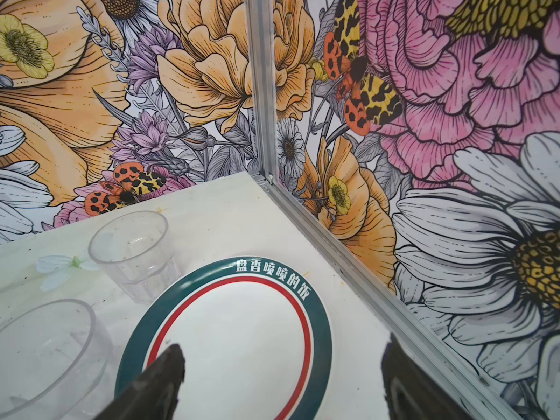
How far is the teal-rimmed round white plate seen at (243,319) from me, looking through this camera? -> Approx. 0.259 metres.
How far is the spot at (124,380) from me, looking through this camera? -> Approx. 0.201 metres.
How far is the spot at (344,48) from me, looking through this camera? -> Approx. 0.313 metres.
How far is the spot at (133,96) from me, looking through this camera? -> Approx. 0.417 metres.
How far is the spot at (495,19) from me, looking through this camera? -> Approx. 0.183 metres.
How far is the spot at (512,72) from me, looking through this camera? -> Approx. 0.182 metres.
